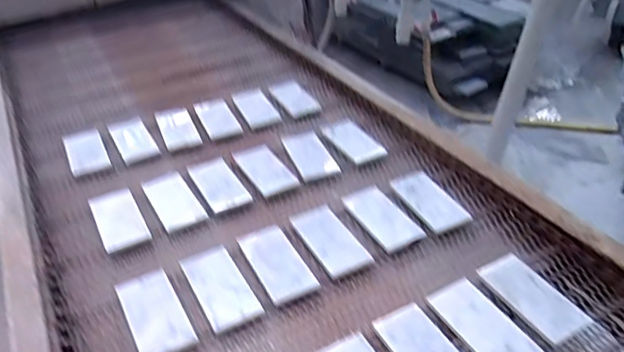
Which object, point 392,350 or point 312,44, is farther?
point 312,44

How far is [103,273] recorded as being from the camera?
0.875 meters

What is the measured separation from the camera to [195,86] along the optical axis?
1.527 meters

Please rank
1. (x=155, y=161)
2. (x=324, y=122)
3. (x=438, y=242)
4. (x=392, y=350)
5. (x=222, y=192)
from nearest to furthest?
(x=392, y=350)
(x=438, y=242)
(x=222, y=192)
(x=155, y=161)
(x=324, y=122)

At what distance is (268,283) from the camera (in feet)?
2.776

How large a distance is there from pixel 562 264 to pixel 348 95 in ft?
2.370

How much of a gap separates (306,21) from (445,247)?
1065 mm

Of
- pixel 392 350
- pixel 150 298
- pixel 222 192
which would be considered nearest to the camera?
pixel 392 350

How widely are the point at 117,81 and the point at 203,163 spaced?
613mm

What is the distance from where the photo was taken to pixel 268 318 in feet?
2.602

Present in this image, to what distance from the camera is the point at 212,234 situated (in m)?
0.948

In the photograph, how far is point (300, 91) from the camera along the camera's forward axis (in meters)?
1.451

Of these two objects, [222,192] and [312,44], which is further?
[312,44]

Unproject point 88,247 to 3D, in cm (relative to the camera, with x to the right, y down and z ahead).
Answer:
(-39.6, 12.6, 93.1)

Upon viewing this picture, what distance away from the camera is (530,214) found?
3.318 feet

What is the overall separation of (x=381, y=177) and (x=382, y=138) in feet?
0.556

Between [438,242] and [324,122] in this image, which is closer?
[438,242]

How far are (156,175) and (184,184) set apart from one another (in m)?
0.076

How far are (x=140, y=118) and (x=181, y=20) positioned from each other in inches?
34.79

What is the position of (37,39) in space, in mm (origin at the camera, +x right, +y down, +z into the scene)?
(-991, -493, 1901)

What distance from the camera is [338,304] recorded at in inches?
32.41

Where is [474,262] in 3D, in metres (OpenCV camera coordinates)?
(0.278, 0.148, 0.898)

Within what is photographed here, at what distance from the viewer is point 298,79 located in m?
1.501
